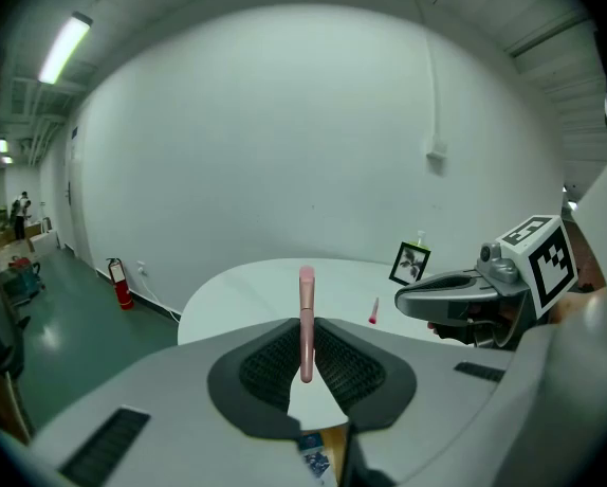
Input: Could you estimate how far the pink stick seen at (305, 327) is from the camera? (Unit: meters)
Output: That's 0.109 meters.
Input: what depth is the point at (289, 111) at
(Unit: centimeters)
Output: Roughly 58.0 centimeters.
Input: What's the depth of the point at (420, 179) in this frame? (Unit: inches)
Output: Somewhere near 23.9 inches.
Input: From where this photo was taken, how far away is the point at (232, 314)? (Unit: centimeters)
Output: That's 33.4 centimeters.
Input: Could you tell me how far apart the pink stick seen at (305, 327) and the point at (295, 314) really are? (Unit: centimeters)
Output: I get 28.0 centimeters.
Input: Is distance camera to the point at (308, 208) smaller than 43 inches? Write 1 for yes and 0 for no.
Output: 1
